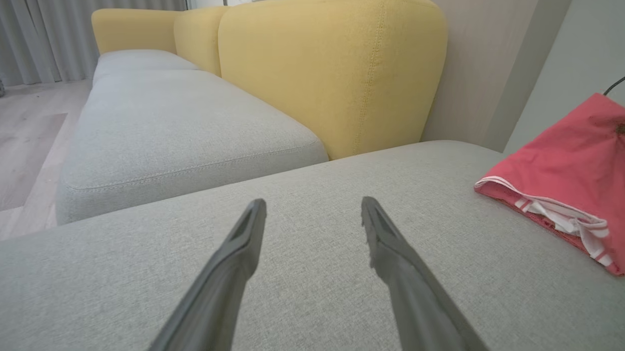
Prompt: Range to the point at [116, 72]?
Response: About 114.7 cm from the camera.

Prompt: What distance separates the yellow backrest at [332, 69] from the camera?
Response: Close to 62.7 cm.

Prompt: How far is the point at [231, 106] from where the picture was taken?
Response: The depth is 69.8 cm.

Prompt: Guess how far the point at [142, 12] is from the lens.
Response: About 209.2 cm from the camera.

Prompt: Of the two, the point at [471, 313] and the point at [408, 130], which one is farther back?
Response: Looks like the point at [408, 130].

